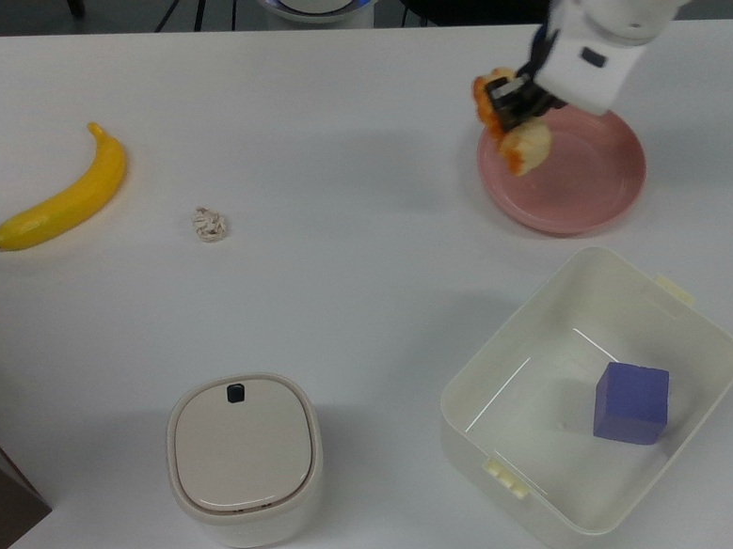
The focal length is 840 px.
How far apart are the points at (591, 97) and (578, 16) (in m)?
0.06
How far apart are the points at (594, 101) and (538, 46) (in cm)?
9.9
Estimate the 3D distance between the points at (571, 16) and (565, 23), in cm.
0.7
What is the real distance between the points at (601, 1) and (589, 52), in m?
0.04
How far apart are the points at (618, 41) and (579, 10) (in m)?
0.04
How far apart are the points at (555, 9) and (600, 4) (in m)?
0.05
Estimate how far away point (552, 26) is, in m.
0.68
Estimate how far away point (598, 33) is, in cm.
65.6
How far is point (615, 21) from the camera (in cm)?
64.1
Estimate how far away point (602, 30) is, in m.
0.65
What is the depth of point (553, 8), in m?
0.69
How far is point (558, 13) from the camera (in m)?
0.67
